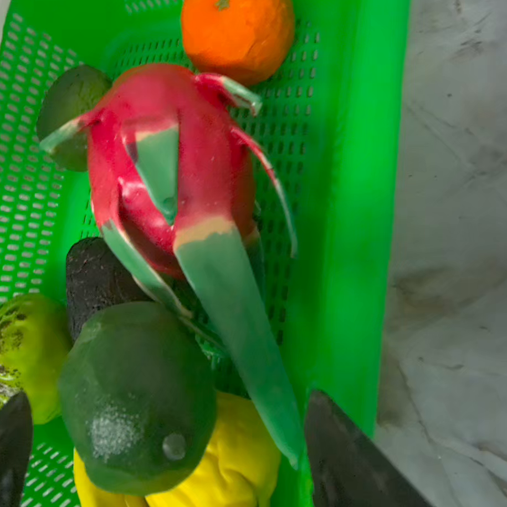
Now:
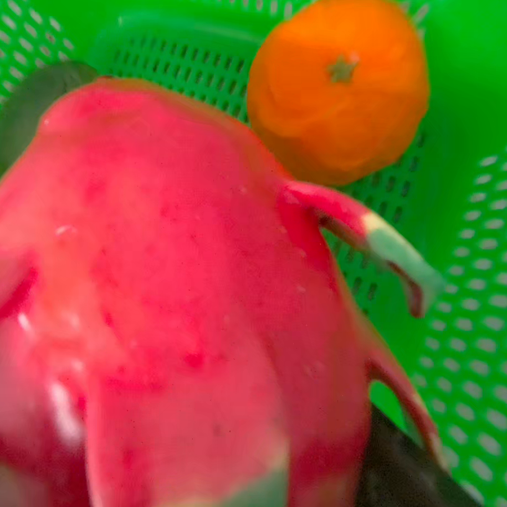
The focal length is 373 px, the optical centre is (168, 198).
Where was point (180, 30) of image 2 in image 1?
[152, 34]
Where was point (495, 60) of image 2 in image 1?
out of view
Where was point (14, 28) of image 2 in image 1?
[46, 57]
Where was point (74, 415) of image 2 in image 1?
moved
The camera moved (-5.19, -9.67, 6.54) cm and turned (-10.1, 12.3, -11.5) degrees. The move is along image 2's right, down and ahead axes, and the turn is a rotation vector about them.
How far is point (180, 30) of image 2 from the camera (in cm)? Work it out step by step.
In image 1: (152, 34)
Lens distortion: small, but non-square pixels can throw off triangulation
Depth by eye ≈ 20.8 cm
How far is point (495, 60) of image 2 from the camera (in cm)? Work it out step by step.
In image 1: out of view, so can't triangulate
Depth by eye ≈ 14.0 cm
